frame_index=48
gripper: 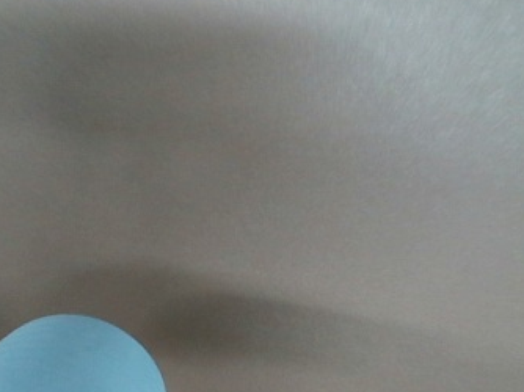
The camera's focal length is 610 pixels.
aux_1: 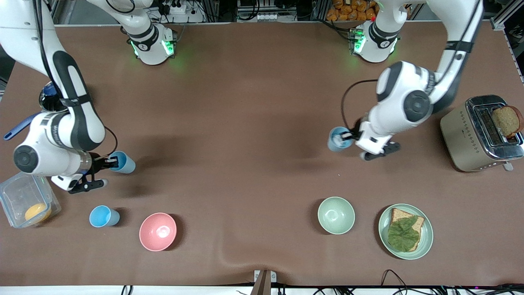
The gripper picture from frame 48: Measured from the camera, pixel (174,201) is 21.6 centimeters away.
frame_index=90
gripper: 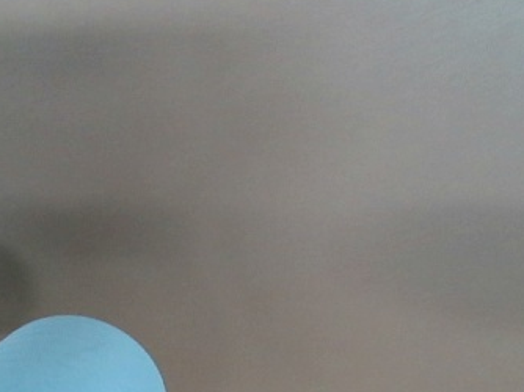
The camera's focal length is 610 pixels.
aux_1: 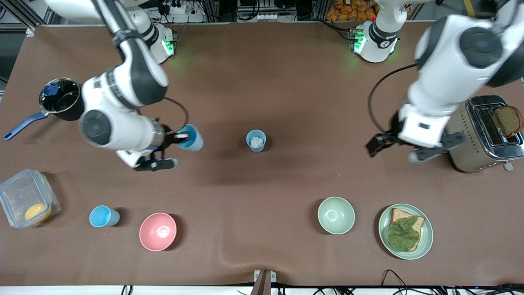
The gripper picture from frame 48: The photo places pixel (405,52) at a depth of 20.3 centimeters.
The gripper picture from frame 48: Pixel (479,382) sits 23.1 centimeters from the camera.
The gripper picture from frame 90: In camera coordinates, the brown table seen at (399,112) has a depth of 35.6 centimeters.
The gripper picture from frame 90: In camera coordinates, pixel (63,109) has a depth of 36.8 centimeters.
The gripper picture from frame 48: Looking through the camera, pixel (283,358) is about 23.0 centimeters away.
